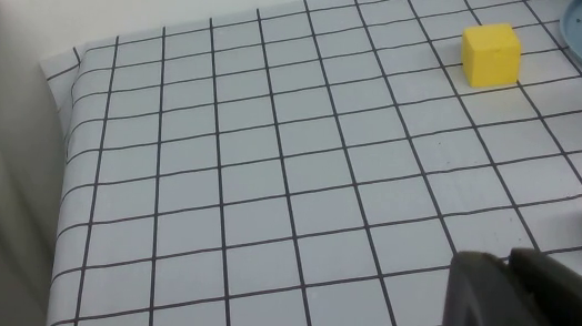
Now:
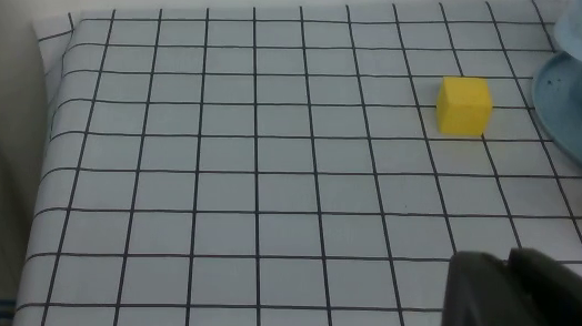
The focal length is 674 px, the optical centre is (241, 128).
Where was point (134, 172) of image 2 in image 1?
[154, 178]
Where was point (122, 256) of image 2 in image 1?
[151, 260]
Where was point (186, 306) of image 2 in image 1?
[224, 298]
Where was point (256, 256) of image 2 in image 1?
[293, 237]
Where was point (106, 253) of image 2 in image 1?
[133, 260]
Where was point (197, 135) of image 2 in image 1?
[214, 133]
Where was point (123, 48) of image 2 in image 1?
[130, 67]
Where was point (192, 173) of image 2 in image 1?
[214, 169]
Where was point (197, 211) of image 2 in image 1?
[224, 204]
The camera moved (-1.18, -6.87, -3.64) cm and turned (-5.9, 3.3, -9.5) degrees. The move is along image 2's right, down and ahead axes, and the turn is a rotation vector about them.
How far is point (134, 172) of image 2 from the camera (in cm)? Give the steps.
In image 1: (154, 178)
Lens distortion: small
Without the rotation = (154, 178) rotated by (5.9, -3.3, 9.5) degrees = (113, 91)
Disparity in y = 91 - 172 = -81 px
Pixels from centre = 91 - 128 = -37 px
Depth = (focal length * move down - pixels from centre * move ahead) / disparity = (674 * (-6.87) - (-37) * (-3.64)) / (-81) = (-4630.38 - 134.68) / (-81) = -4765.06 / (-81) = 58.8 cm
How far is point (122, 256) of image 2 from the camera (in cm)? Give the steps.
In image 1: (151, 260)
Lens distortion: small
Without the rotation = (151, 260) rotated by (5.9, -3.3, 9.5) degrees = (98, 171)
Disparity in y = 171 - 256 = -85 px
Pixels from centre = 171 - 128 = 43 px
Depth = (focal length * move down - pixels from centre * move ahead) / disparity = (674 * (-6.87) - 43 * (-3.64)) / (-85) = (-4630.38 - (-156.52)) / (-85) = -4473.86 / (-85) = 52.6 cm
